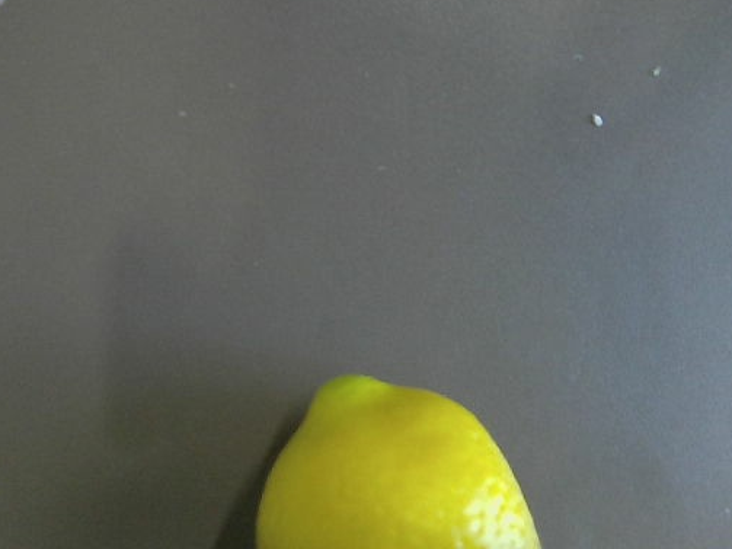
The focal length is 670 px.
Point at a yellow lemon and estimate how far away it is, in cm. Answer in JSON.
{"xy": [386, 468], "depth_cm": 13.4}
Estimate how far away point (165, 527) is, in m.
0.18
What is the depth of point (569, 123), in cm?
19.5
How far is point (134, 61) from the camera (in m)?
0.18
